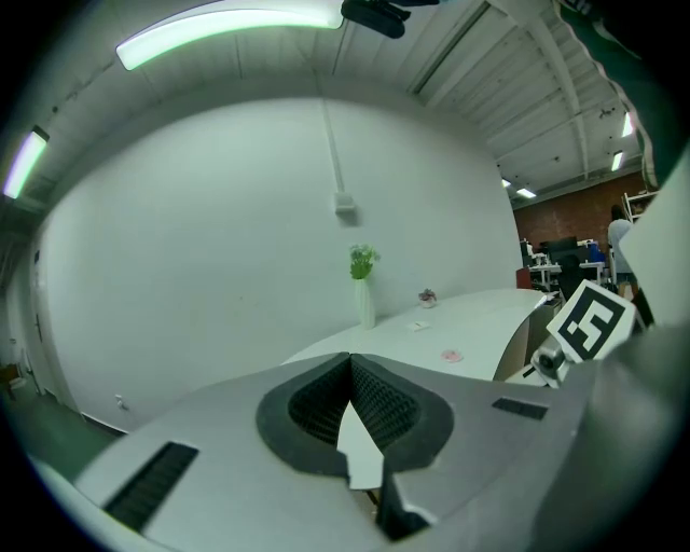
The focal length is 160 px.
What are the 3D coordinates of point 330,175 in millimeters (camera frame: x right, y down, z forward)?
(-89, -504, 749)

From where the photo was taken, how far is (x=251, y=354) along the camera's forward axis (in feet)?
2.023

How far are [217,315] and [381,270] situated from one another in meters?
0.789

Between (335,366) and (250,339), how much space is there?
2.335 feet

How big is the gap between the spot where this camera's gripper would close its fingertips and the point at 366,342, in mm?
467

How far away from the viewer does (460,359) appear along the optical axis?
12.43 inches

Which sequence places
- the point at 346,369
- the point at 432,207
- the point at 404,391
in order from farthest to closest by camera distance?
the point at 432,207 > the point at 346,369 > the point at 404,391

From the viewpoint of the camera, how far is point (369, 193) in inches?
31.45

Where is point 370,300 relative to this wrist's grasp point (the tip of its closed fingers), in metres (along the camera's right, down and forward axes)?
(0.083, 0.053, 0.541)

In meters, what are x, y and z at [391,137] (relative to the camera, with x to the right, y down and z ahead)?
(0.289, -0.904, 0.868)

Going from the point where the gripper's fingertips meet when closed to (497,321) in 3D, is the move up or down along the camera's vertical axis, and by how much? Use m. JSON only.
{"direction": "down", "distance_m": 0.106}

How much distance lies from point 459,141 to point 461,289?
54.36 inches

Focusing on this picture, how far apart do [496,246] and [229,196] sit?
191.1 centimetres

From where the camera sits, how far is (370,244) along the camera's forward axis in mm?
786

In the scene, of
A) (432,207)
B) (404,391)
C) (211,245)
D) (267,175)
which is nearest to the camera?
(404,391)

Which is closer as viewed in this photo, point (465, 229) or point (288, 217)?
point (288, 217)

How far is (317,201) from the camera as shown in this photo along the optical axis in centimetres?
72.8

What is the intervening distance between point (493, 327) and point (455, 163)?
1306mm

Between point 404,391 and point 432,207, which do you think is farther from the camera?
point 432,207

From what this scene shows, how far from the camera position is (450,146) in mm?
1033

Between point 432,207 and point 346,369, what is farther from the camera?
point 432,207

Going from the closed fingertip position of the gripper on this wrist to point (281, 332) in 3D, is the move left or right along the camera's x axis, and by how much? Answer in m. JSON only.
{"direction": "left", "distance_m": 0.296}

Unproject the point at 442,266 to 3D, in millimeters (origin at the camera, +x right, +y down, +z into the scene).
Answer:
(573, -45, 906)

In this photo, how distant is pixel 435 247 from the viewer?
89.7 cm

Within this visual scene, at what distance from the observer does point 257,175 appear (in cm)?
65.4

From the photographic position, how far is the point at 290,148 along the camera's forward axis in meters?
0.700

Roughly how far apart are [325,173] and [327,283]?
0.554 m
